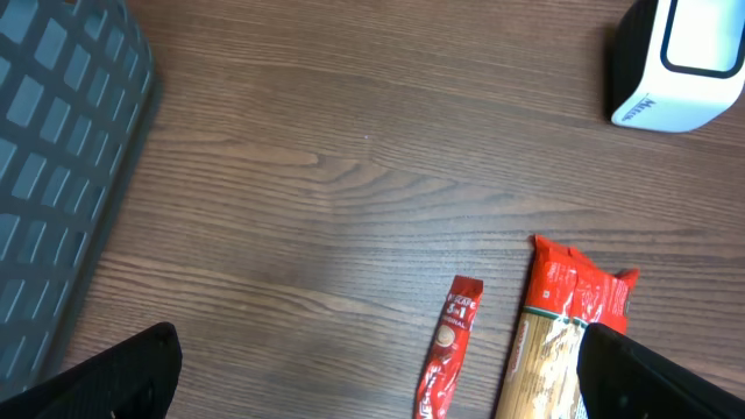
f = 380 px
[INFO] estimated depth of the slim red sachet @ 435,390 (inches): 12
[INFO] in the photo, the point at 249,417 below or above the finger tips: below
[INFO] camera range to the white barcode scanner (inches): 13
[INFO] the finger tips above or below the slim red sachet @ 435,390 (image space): above
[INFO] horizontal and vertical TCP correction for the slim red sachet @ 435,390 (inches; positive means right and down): (+2, +8)
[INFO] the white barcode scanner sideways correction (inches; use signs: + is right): +10
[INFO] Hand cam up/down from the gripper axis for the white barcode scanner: up
